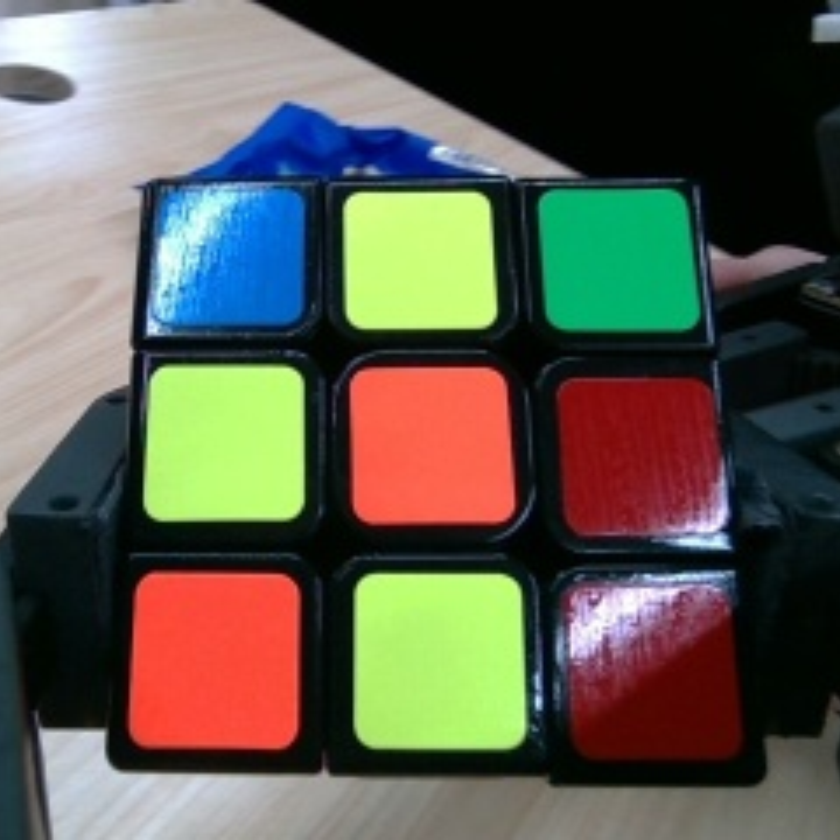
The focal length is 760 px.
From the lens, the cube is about 0.075 meters away.
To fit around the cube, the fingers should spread 0.060 meters.
